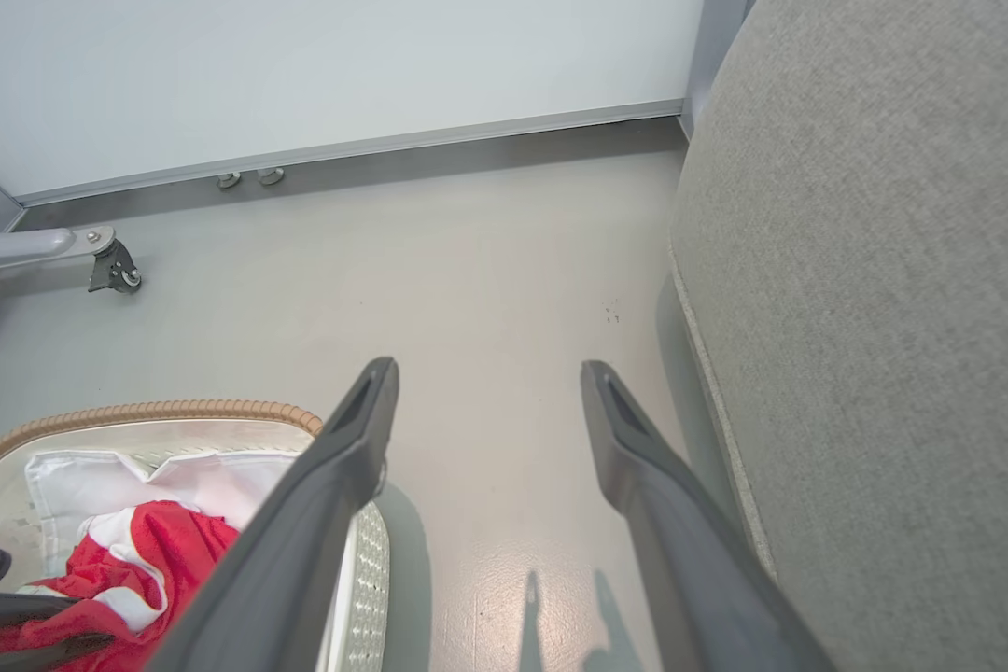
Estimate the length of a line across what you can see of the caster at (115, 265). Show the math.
Actual span ≈ 6.3 cm
Opposite edges: (114, 289), (117, 239)
Span in pixels = sqrt((117 - 114)^2 + (289 - 239)^2) = 50 px
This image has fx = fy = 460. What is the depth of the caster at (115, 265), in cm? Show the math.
Distance = focal length * actual span / span in pixels = 460 * 6.3 / 50 = 58.0 cm
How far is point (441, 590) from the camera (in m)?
0.35
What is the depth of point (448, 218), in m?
0.58
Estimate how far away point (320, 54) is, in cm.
48.6
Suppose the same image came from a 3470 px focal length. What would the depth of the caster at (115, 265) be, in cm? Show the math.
Distance = focal length * actual span / span in pixels = 3470 * 6.3 / 50 = 437.2 cm
